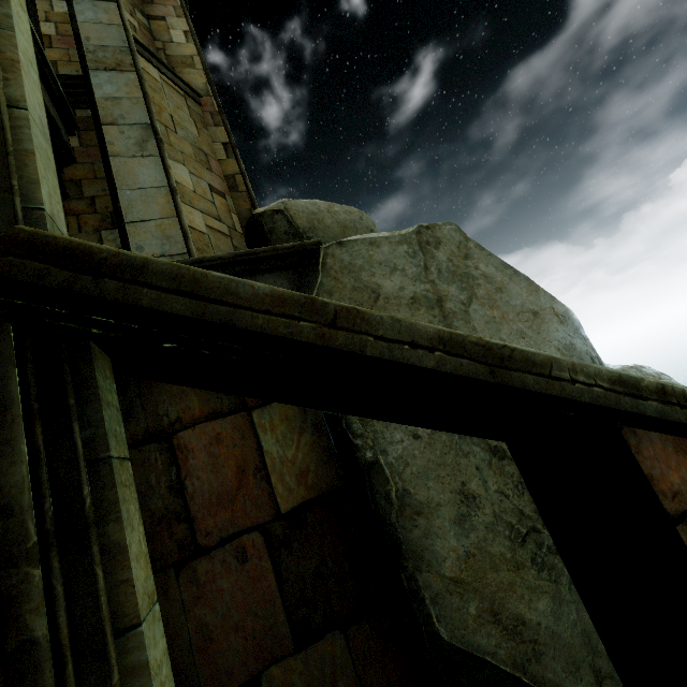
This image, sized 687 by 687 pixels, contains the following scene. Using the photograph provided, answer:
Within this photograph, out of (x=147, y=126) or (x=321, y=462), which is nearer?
(x=321, y=462)

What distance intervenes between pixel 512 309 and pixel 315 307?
3.84 metres

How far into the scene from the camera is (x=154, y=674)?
3.51ft

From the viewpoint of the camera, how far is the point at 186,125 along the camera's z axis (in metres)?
6.24

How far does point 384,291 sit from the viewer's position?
4.04 meters

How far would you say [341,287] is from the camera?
4.03m

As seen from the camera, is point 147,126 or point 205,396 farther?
point 147,126

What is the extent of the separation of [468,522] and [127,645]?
121 inches

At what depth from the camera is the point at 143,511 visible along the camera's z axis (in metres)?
3.27

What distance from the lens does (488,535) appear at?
132 inches

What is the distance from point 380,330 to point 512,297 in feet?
12.4

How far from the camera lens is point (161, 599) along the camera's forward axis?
3080 mm

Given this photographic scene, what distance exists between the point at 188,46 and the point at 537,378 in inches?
395

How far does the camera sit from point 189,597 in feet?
10.3

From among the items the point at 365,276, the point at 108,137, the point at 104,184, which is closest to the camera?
the point at 365,276

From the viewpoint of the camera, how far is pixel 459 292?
425 centimetres

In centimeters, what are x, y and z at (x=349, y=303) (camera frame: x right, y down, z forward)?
(7, -47, 397)

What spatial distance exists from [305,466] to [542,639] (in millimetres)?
2704

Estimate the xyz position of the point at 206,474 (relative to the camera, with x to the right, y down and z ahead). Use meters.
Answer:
(-1.40, 1.35, 3.52)

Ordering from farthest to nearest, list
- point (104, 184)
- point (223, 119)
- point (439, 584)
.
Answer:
point (223, 119)
point (104, 184)
point (439, 584)

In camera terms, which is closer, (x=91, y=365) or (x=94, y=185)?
(x=91, y=365)

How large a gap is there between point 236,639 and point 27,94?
4.19 meters

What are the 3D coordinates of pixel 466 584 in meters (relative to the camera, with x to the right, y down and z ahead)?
(1.15, 2.25, 3.20)
